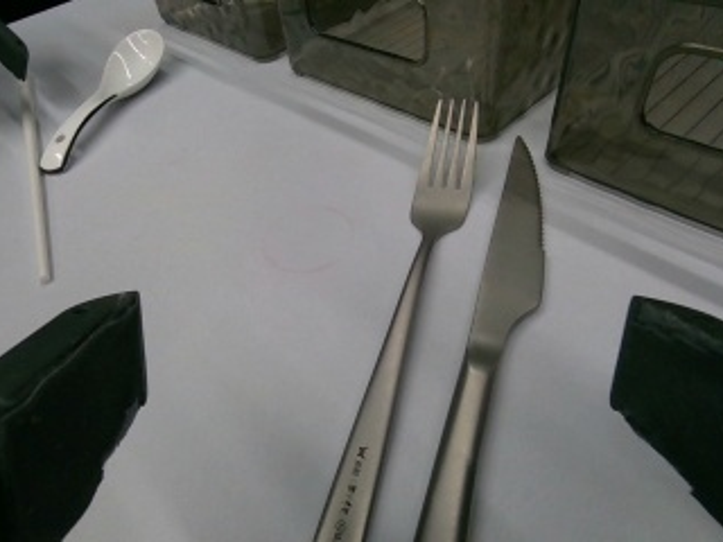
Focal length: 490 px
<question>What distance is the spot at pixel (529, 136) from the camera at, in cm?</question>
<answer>Approximately 23.7 centimeters.</answer>
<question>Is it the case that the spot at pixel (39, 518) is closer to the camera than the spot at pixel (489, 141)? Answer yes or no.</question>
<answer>Yes.</answer>
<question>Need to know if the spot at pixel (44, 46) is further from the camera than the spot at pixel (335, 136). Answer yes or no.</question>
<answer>Yes.</answer>
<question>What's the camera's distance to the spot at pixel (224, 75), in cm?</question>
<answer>Approximately 32.0 centimeters.</answer>
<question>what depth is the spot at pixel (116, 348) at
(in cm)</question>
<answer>Approximately 7.4 centimeters.</answer>
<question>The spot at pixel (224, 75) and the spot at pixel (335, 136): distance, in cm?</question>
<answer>Approximately 11.6 centimeters.</answer>
